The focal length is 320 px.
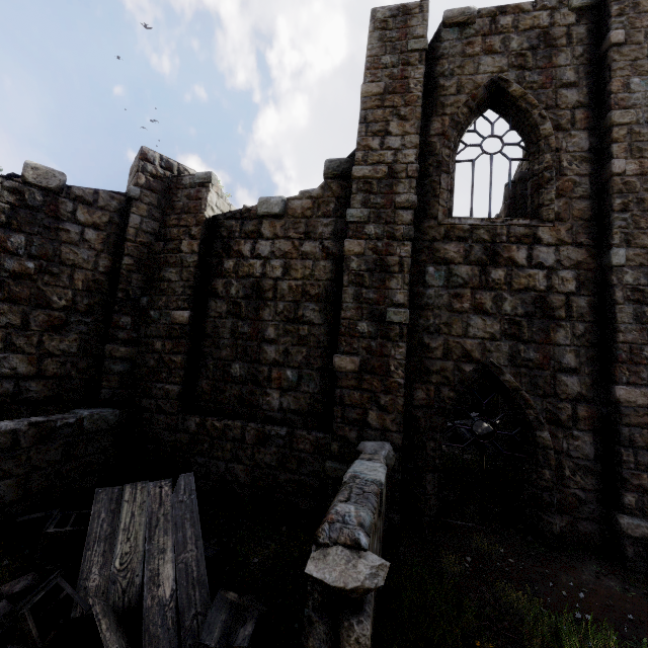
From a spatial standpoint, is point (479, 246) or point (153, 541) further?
point (479, 246)

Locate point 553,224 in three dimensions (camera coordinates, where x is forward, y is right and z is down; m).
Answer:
(6.15, 4.35, -1.89)

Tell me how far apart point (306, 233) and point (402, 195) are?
2.17m

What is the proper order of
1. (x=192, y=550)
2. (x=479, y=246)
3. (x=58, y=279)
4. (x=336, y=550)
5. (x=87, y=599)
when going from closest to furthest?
(x=336, y=550) < (x=87, y=599) < (x=192, y=550) < (x=479, y=246) < (x=58, y=279)

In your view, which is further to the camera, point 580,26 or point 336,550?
point 580,26

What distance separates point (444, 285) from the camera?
252 inches

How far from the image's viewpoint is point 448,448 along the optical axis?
34.1 ft

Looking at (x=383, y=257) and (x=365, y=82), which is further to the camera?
(x=365, y=82)

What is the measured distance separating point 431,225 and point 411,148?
5.38 ft

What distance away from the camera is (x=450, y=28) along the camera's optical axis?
7.30m

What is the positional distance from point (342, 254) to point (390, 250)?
3.49 feet

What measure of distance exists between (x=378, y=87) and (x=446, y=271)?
433 cm

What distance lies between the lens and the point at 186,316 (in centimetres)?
721

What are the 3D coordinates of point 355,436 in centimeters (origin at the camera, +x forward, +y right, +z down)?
(604, 59, 210)

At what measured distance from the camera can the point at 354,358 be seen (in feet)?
20.2

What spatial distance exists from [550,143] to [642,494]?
640 cm

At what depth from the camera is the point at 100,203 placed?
7.29 m

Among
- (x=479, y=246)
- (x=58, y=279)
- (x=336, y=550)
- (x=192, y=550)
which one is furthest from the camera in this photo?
(x=58, y=279)

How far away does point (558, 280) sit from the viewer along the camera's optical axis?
19.7ft

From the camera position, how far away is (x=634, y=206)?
564cm

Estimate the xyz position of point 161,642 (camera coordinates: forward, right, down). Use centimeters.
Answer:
(364, -183, 358)

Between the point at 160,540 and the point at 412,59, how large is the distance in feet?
33.0

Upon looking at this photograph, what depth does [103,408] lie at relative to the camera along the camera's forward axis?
670 centimetres
